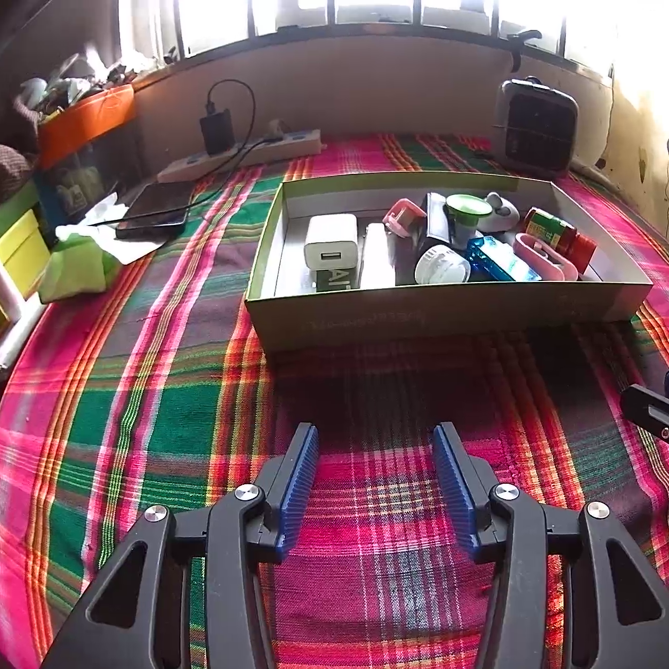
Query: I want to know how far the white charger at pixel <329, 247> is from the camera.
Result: approx. 18.2 cm
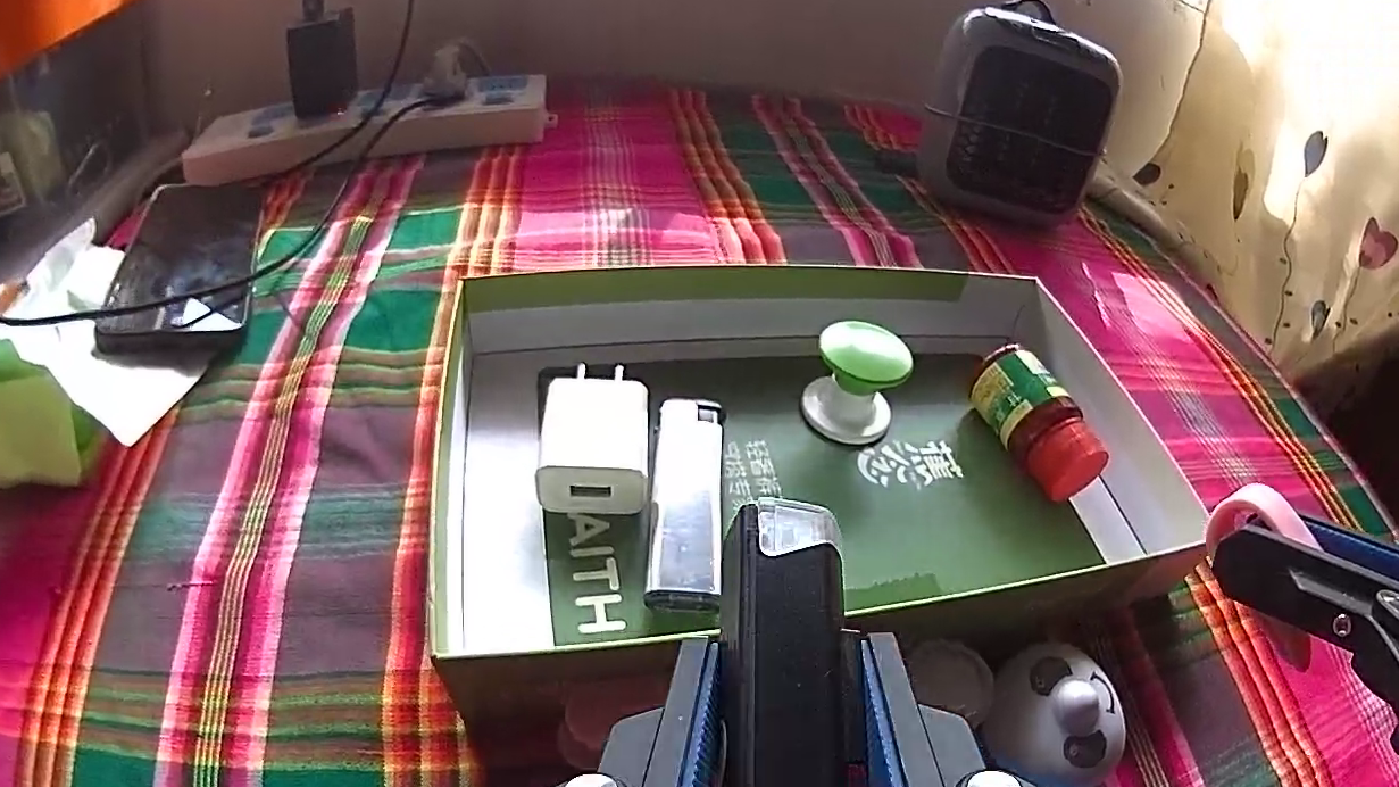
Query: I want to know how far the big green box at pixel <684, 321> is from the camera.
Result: approx. 26.2 cm
